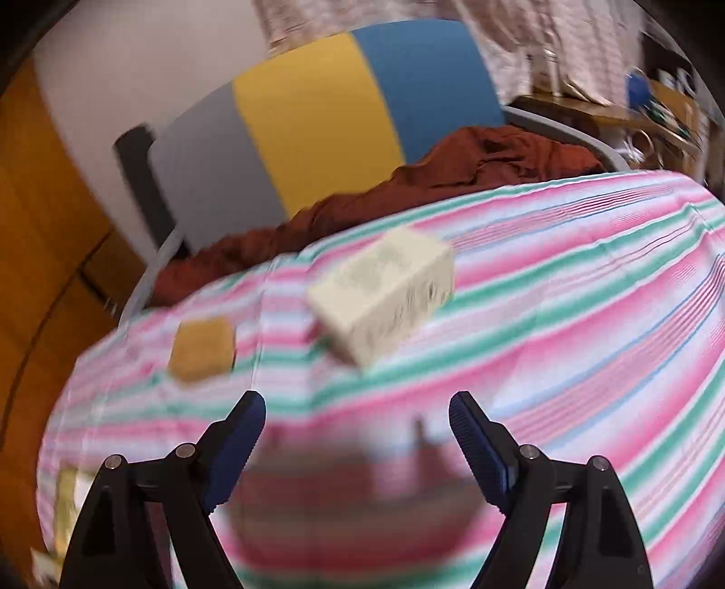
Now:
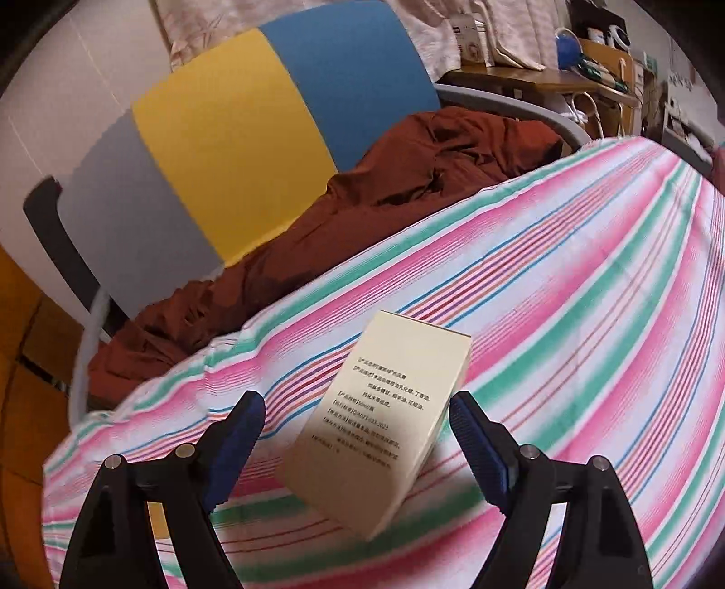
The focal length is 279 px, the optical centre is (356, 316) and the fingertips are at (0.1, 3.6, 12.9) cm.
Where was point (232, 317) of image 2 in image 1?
[298, 242]
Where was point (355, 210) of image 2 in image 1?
[409, 188]
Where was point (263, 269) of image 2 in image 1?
[330, 210]
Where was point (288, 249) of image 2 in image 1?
[351, 201]
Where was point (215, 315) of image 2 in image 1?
[284, 239]
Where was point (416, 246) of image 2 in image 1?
[441, 213]
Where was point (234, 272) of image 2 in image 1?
[305, 213]
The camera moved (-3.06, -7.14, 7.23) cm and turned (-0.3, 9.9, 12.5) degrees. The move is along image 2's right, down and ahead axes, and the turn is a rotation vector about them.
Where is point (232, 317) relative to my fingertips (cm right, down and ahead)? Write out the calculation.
In image 1: (298, 242)
Lens distortion: too large to triangulate
Depth by eye ≈ 24.0 cm
Right of the camera ≈ -11.4 cm
Down from the camera ≈ 0.1 cm
From the fingertips = (right, down, depth) - fingertips = (-11.4, 0.1, 24.0) - (0.1, 3.6, 12.9) = (-11.5, -3.5, 11.1) cm
Between the fingers? no
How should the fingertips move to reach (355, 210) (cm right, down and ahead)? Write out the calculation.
In image 1: (409, 188)
Lens distortion: too large to triangulate
Depth by eye ≈ 26.7 cm
Right of the camera ≈ -0.1 cm
Down from the camera ≈ -10.7 cm
From the fingertips = (right, down, depth) - fingertips = (-0.1, -10.7, 26.7) - (0.1, 3.6, 12.9) = (-0.2, -14.3, 13.8) cm
Between the fingers? no
